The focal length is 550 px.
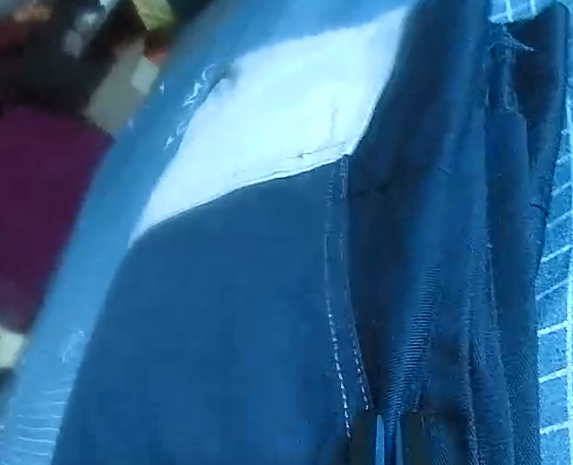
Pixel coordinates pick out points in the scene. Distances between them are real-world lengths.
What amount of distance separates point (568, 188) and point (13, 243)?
1.258 meters

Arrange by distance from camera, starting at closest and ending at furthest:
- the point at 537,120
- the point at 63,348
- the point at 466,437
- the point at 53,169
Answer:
the point at 466,437 < the point at 537,120 < the point at 63,348 < the point at 53,169

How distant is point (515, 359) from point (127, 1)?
1.383m

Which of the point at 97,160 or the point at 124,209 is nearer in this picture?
the point at 124,209

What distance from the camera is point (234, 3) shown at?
0.931 meters

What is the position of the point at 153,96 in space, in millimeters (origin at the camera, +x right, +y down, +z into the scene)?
(-264, -266, 1035)

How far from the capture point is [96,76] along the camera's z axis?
1.328 meters

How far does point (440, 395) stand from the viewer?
115 mm

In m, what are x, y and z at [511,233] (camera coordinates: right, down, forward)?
(0.061, 0.000, 0.143)

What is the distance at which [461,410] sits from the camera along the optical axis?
114 millimetres

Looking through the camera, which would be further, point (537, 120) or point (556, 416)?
point (537, 120)

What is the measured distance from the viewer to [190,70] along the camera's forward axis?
0.841 meters

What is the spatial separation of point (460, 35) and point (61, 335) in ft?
1.907

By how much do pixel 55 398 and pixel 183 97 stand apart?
443 millimetres

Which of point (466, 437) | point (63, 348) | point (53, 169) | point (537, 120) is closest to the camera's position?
point (466, 437)

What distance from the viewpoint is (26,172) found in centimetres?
123.2

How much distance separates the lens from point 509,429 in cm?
11.6

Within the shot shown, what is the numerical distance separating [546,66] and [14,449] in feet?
2.122

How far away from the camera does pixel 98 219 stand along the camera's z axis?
0.774 meters

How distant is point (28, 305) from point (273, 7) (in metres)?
0.892

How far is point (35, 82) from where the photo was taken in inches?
49.06

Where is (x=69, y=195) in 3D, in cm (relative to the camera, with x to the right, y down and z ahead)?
(-53.8, -9.9, 128.7)
